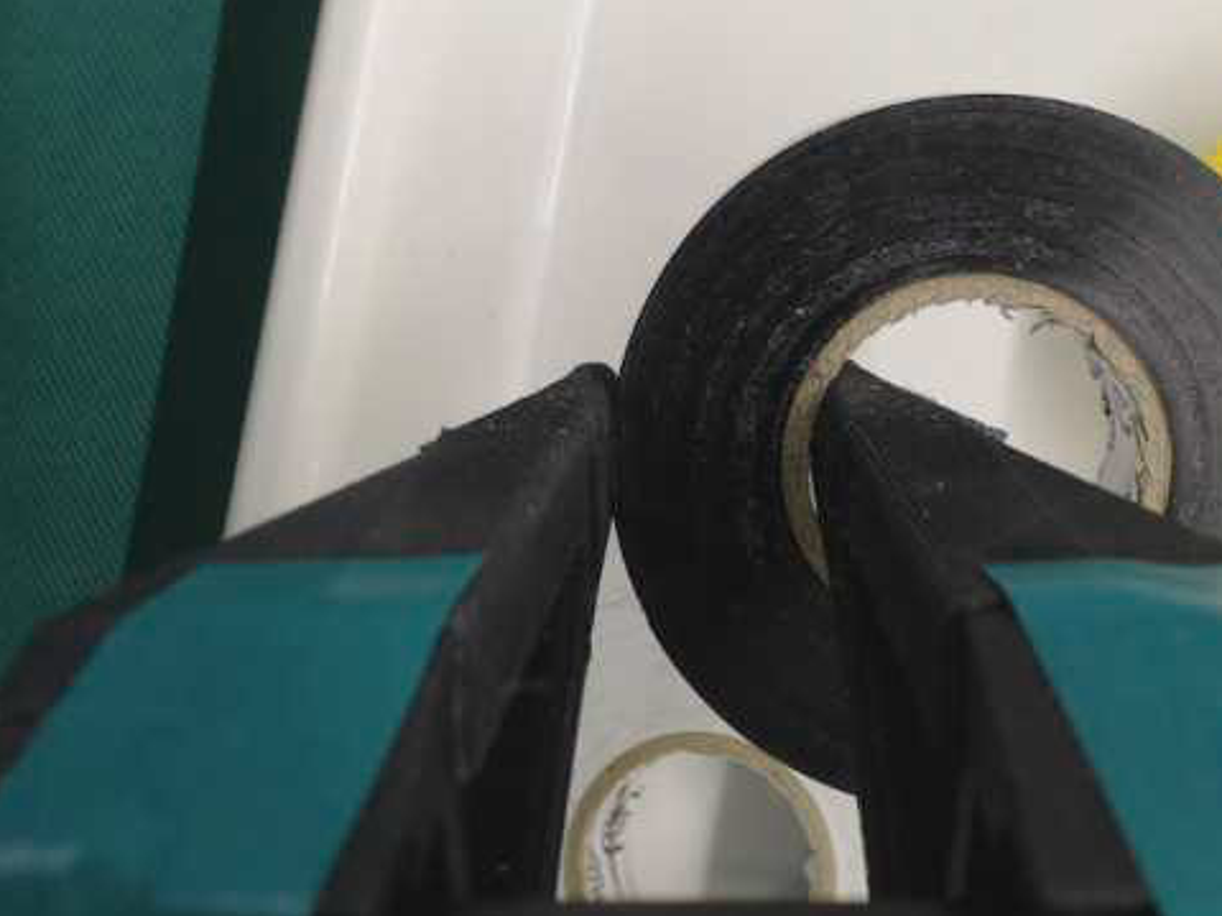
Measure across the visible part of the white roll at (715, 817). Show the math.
Real span: about 3.2 cm
Endpoints: (580, 817), (820, 817)
Apparent span = 820 - 580 = 240 px
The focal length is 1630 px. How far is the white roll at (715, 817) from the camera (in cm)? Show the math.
Distance = focal length * real span / apparent span = 1630 * 3.2 / 240 = 21.7 cm
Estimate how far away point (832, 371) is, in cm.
14.1
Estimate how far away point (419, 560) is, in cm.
9.6
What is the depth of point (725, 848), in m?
0.230
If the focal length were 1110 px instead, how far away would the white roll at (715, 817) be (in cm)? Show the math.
Distance = focal length * real span / apparent span = 1110 * 3.2 / 240 = 14.8 cm
